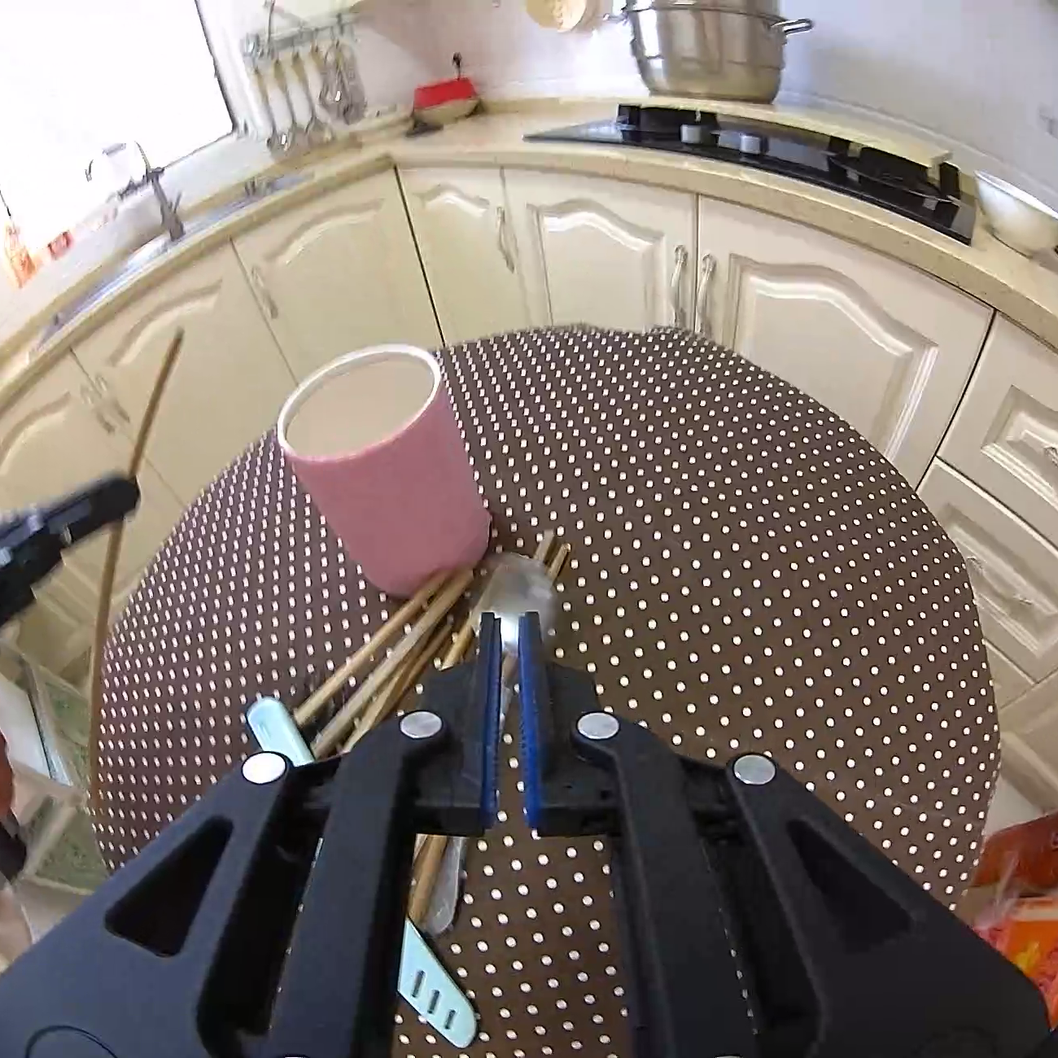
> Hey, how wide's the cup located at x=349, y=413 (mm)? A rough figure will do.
73 mm
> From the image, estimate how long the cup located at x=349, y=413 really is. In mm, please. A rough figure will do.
118 mm
